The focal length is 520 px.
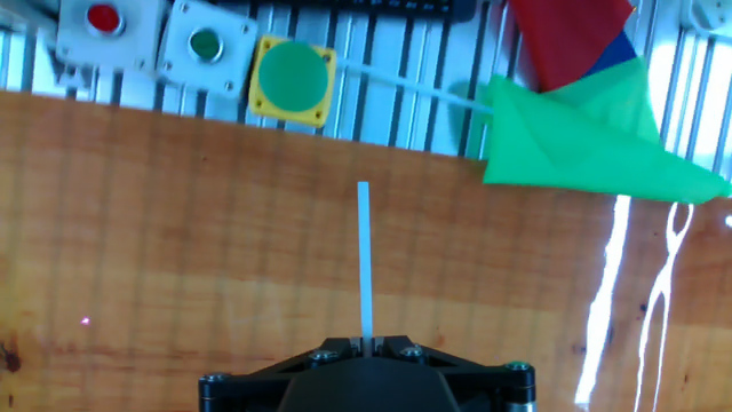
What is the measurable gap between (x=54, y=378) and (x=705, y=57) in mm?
809

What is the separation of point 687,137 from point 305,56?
1.526ft

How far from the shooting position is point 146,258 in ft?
1.74

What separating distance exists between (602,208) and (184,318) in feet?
1.58

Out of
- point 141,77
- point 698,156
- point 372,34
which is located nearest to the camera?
point 141,77

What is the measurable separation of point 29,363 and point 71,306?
68 millimetres

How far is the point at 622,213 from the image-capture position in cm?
60.8

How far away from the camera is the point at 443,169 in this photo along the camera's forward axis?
577 millimetres

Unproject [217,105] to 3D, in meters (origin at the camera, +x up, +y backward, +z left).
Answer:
(0.110, -0.527, 0.156)

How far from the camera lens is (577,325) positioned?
0.60m

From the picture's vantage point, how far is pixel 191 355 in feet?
1.75

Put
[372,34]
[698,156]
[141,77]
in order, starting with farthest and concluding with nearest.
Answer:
1. [698,156]
2. [372,34]
3. [141,77]

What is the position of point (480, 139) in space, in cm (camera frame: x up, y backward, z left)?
(8.4, -58.2, -12.4)

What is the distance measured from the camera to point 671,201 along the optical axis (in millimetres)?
618

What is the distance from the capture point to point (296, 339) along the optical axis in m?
0.55

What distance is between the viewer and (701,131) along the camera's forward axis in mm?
626

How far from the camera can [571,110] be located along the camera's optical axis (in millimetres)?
585

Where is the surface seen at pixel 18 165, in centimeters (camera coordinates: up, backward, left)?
(4.8, -51.3, 34.9)

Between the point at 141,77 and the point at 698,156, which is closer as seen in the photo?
the point at 141,77

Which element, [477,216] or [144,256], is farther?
[477,216]

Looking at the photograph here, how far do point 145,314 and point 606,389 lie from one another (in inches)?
20.39

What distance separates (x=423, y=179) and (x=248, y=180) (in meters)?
0.19

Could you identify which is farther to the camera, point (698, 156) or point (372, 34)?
point (698, 156)
